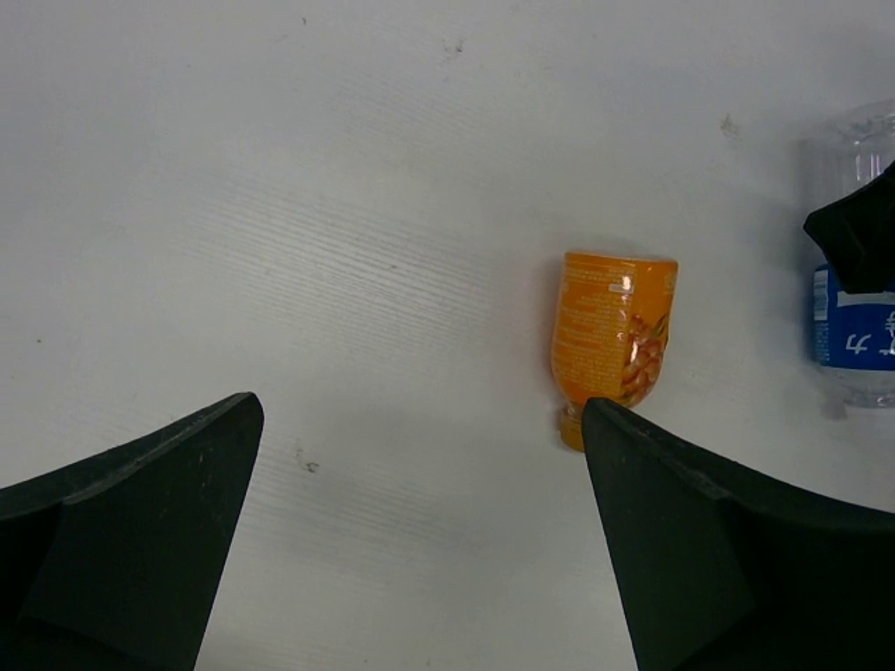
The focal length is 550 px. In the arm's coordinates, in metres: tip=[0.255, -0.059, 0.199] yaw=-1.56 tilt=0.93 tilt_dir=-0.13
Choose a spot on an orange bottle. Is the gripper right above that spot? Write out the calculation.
Orange bottle: at (616, 337)
Going straight down, the gripper lands at: (376, 383)
Error right in the picture ≈ 0.120 m
Error up in the picture ≈ 0.026 m
Picture right, in the arm's axes = (cos(yaw), sin(yaw)) = (cos(-1.56), sin(-1.56)) = (0.011, -1.000)
Picture up, in the arm's axes = (-sin(yaw), cos(yaw)) = (1.000, 0.011)
Move = error right × picture right + error up × picture up = 0.120 × (0.011, -1.000) + 0.026 × (1.000, 0.011) = (0.027, -0.120) m
Goal = tip + move = (0.255, -0.059) + (0.027, -0.120) = (0.282, -0.179) m
Length of the move = √(0.027² + (-0.120)²) = 0.123 m
Lined up (within 0.02 m)? 0.123 ≥ 0.02, so no
